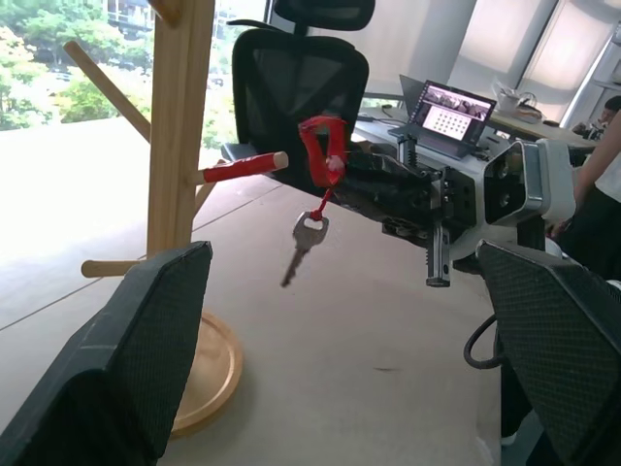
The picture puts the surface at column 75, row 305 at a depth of 35.2 centimeters.
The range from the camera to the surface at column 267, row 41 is 105.4 centimeters.
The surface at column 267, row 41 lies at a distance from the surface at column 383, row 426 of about 103.4 centimeters.
